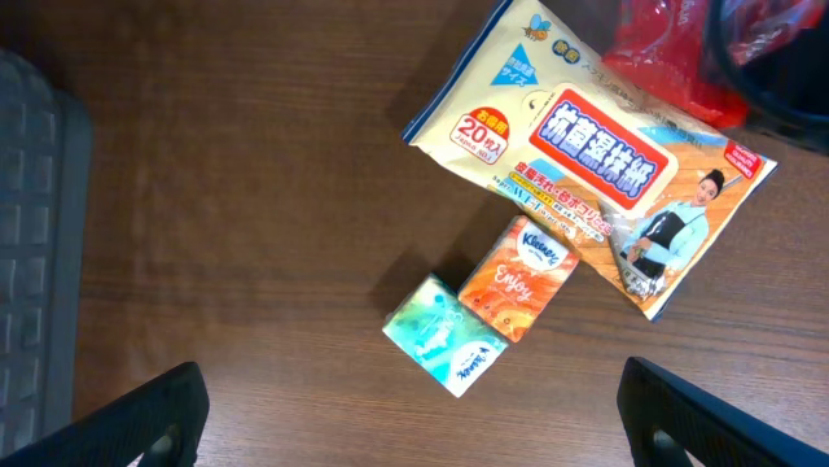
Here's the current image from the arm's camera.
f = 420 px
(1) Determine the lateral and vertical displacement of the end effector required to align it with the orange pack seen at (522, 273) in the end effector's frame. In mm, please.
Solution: Aligning the claw with the orange pack seen at (522, 273) in the gripper frame takes 74 mm to the right and 80 mm down.
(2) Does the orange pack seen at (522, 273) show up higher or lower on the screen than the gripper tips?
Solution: In the photo, the orange pack seen at (522, 273) appears higher than the gripper tips.
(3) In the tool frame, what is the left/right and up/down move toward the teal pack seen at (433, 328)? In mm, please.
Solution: In the gripper's own frame, pointing the fingers straight at the teal pack seen at (433, 328) calls for a shift of 13 mm to the right and 117 mm down.
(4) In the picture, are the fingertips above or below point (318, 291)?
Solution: The fingertips appear below point (318, 291) in the picture.
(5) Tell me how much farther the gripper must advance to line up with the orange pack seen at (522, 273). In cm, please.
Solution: 17.9 cm ahead.
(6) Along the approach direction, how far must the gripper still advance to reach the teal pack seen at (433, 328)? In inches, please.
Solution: Close to 6.5 in.
